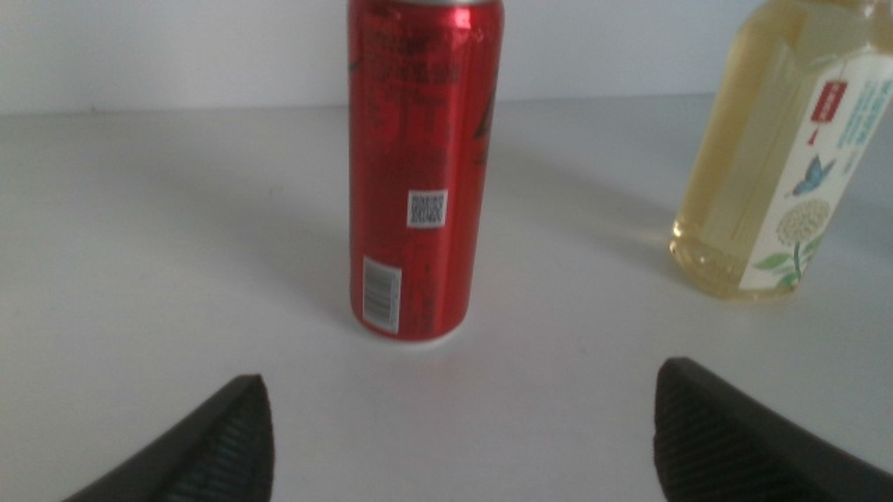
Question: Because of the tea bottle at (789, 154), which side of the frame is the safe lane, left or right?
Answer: Left

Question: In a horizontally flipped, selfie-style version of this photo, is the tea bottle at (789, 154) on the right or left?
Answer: Left

